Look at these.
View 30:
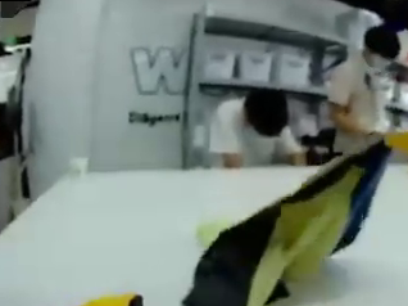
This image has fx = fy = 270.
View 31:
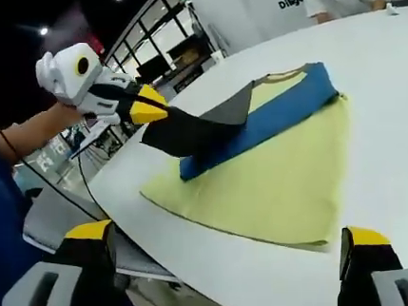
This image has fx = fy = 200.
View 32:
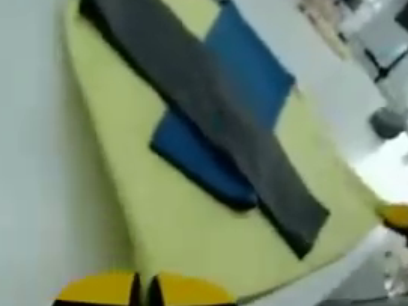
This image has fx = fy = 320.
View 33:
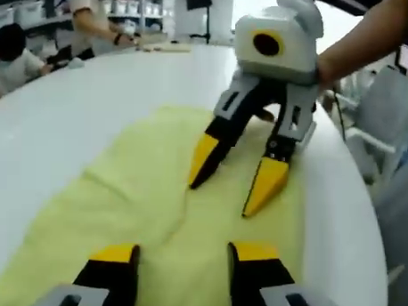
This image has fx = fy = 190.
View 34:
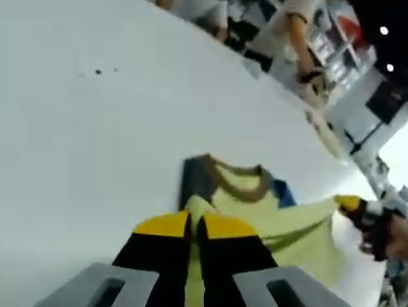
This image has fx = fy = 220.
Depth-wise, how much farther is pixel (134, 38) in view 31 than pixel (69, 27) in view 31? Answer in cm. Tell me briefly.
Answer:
362 cm.
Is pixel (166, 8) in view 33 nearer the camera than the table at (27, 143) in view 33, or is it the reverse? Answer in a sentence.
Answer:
Pretty sure it's the table at (27, 143) in view 33.
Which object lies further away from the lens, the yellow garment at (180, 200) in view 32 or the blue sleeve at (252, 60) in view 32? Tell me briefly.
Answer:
the blue sleeve
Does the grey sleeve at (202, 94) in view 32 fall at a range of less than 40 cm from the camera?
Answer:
yes
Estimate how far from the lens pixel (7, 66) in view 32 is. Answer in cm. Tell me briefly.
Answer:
Close to 16 cm.
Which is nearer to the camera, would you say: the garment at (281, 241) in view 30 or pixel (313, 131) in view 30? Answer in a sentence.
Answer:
The garment at (281, 241) in view 30 is closer to the camera.
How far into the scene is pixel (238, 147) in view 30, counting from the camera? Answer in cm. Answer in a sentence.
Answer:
I'd say 135 cm.
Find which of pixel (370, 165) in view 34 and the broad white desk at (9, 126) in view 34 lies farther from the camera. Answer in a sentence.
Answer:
That's pixel (370, 165) in view 34.
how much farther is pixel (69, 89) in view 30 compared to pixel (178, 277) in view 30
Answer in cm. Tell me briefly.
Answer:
Something like 188 cm.
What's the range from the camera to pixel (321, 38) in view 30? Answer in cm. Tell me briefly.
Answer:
Roughly 241 cm from the viewpoint.
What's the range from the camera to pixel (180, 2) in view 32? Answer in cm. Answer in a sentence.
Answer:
The depth is 37 cm.
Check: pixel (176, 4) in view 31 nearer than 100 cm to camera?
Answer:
no
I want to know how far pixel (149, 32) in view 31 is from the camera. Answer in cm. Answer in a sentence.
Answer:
It's roughly 395 cm from the lens.
